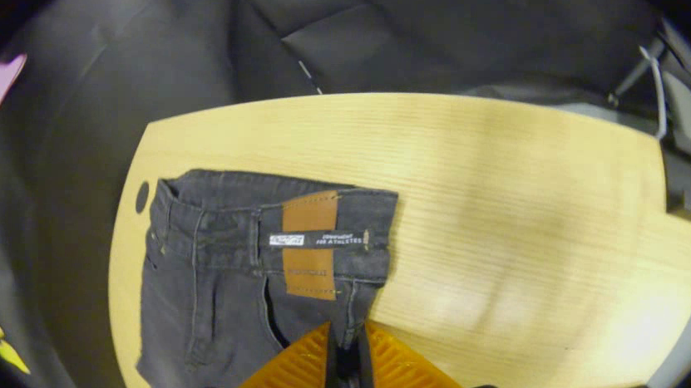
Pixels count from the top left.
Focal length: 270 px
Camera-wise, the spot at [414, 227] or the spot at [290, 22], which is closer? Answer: The spot at [414, 227].
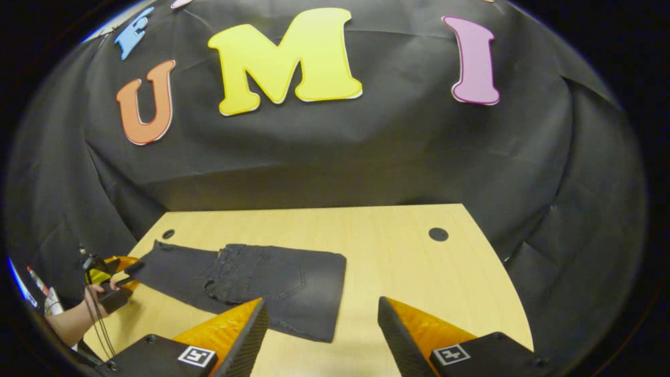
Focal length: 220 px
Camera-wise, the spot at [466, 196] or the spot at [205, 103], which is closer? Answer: The spot at [205, 103].
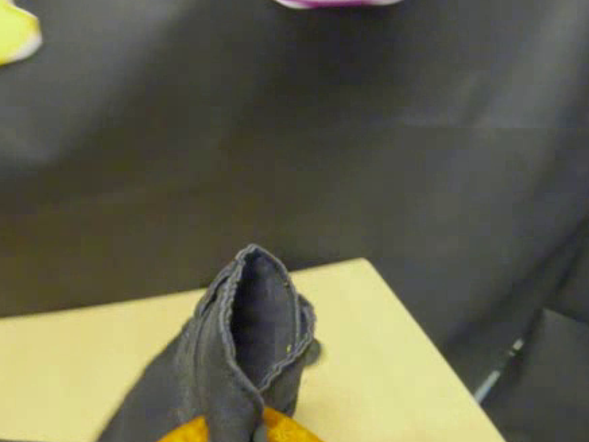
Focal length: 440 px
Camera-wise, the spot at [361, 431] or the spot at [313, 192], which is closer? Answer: The spot at [361, 431].
